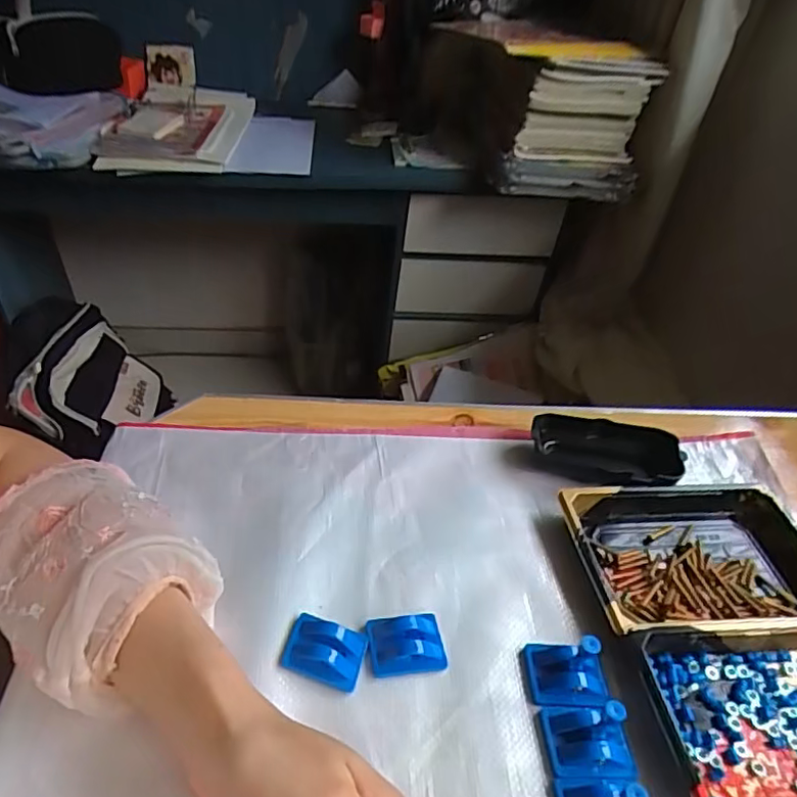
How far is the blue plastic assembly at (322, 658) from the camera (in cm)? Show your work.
Endpoints: (287, 636), (361, 666)
Actual size: about 4.7 cm
Size in the image = sqrt((361 - 287)^2 + (666 - 636)^2) = 80 px
Focal length: about 580 px
Distance = focal length * actual size / size in the image = 580 * 4.7 / 80 = 34.1 cm
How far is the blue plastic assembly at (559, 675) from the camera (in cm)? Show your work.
Endpoints: (522, 671), (603, 671)
Actual size: about 4.6 cm
Size in the image = 603 - 522 = 81 px
Distance = focal length * actual size / size in the image = 580 * 4.6 / 81 = 32.9 cm
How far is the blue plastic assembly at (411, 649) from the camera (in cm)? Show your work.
Endpoints: (367, 652), (443, 642)
Actual size: about 4.6 cm
Size in the image = sqrt((443 - 367)^2 + (652 - 642)^2) = 77 px
Distance = focal length * actual size / size in the image = 580 * 4.6 / 77 = 34.6 cm
